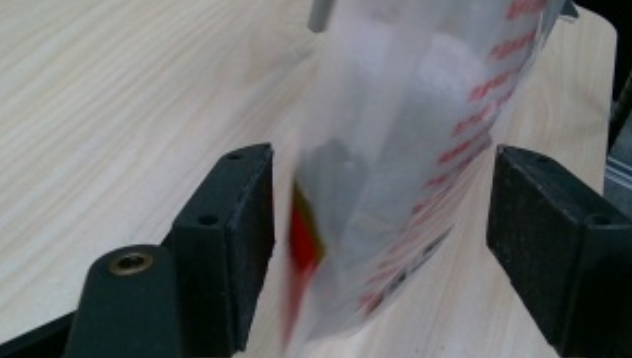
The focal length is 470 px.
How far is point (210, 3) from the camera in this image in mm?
363

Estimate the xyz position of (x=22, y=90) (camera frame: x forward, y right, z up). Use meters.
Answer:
(0.283, -0.167, 0.050)

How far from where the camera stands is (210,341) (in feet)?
0.277

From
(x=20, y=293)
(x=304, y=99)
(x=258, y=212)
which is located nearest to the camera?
(x=258, y=212)

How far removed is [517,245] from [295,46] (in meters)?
0.279

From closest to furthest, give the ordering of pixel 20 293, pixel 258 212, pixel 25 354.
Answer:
pixel 25 354, pixel 258 212, pixel 20 293

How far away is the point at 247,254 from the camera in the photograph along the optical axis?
0.089 meters

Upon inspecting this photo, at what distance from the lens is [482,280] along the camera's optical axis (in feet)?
0.815

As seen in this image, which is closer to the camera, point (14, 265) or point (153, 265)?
point (153, 265)

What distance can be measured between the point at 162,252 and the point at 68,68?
0.875 ft

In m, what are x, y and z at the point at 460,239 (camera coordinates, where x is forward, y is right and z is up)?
(0.263, 0.082, -0.034)

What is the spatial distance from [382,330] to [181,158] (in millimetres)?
143

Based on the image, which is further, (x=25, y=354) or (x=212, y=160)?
(x=212, y=160)

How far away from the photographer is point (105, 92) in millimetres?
291

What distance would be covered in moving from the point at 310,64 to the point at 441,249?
16.2 centimetres

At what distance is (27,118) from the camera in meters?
0.271

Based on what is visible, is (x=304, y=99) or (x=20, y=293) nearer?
(x=20, y=293)

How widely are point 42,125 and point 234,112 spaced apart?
0.103m

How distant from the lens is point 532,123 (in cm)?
33.7

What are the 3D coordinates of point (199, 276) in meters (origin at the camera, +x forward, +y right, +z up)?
(0.080, -0.019, -0.016)

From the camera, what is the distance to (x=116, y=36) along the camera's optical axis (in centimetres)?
32.4

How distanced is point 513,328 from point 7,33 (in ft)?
1.132

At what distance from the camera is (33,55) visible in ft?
0.989
